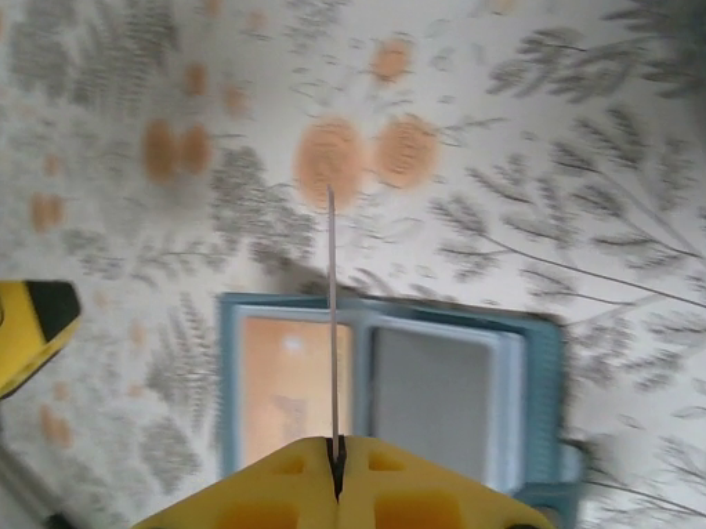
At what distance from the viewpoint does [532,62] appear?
18.4cm

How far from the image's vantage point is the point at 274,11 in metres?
0.26

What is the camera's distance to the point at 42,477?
20.72 inches

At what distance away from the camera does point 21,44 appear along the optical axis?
471mm

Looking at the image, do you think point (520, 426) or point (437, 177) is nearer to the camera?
point (520, 426)

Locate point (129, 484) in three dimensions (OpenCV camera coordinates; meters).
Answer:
(-0.171, 0.167, 0.402)

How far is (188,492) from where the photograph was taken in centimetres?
34.8

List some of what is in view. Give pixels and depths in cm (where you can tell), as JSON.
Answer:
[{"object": "thin pale pink card", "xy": [332, 316]}, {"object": "tan card", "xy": [289, 386], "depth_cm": 24.3}]

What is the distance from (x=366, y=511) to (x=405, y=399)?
0.15 m

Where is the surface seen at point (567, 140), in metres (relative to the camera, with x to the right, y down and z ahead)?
(0.070, -0.041, 0.179)

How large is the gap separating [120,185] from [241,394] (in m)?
0.20

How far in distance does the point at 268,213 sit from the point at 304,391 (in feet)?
0.30

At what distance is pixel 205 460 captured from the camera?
0.33 meters

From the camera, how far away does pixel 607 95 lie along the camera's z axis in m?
0.17

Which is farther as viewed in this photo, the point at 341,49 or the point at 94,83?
the point at 94,83

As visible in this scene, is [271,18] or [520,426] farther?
[271,18]

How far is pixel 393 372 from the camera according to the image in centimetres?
21.8

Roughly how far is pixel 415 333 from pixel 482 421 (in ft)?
0.13
